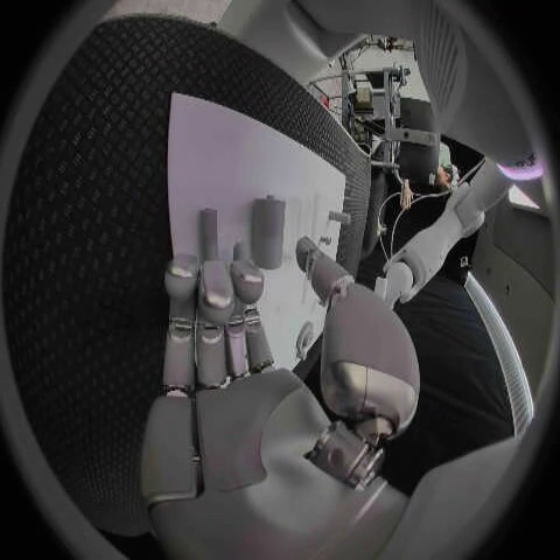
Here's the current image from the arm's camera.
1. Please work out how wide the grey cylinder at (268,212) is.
32 mm
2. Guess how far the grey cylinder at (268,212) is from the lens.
Around 146 mm.
